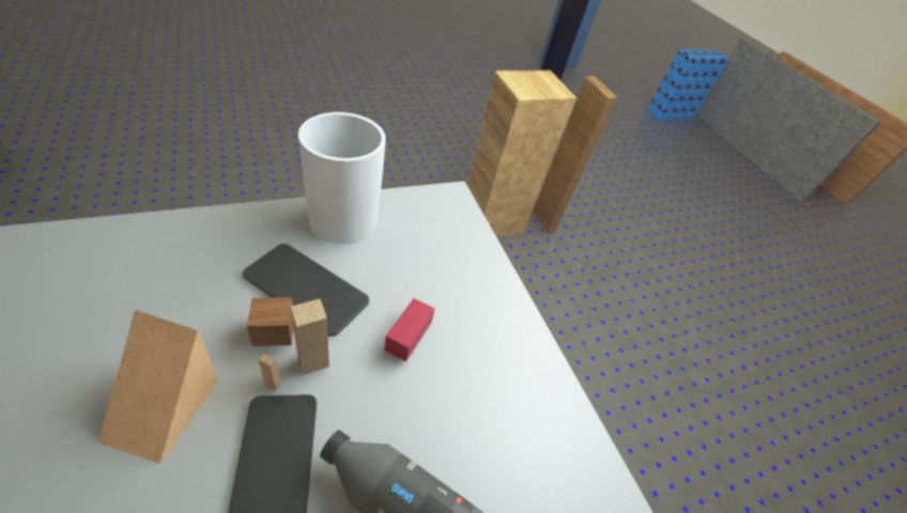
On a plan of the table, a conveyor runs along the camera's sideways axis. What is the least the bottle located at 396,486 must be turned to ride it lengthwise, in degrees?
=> 31
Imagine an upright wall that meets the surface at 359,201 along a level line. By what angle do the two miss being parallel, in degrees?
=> 2
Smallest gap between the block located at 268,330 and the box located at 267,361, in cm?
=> 4.3
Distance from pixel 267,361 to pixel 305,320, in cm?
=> 6.1
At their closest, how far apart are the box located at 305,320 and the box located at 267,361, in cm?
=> 2.5
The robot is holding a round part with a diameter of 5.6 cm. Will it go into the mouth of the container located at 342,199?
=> yes
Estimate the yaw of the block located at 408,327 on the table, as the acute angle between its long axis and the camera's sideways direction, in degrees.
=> 64
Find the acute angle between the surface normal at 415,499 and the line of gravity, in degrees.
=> 6
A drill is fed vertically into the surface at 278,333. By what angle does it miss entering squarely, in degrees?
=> 90
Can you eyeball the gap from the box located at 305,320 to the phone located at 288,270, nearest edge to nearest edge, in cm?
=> 1.8
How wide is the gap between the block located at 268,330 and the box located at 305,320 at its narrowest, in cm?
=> 1.8
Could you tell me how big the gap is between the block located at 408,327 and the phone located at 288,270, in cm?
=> 5.3
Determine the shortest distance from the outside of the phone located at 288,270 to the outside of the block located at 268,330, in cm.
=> 0.5
